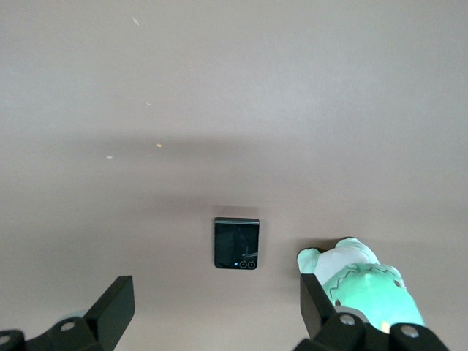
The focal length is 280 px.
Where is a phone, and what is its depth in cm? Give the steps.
Pixel: (237, 243)
Endpoints: (236, 218), (236, 269)
Size in the image = 269 - 218 = 51 px
Actual size ≈ 8.5 cm
Distance = focal length * actual size / size in the image = 280 * 8.5 / 51 = 46.7 cm
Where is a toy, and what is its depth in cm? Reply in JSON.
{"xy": [363, 284], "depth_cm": 29.5}
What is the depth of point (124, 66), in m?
0.411
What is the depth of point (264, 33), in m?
0.394
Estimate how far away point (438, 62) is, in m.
0.392
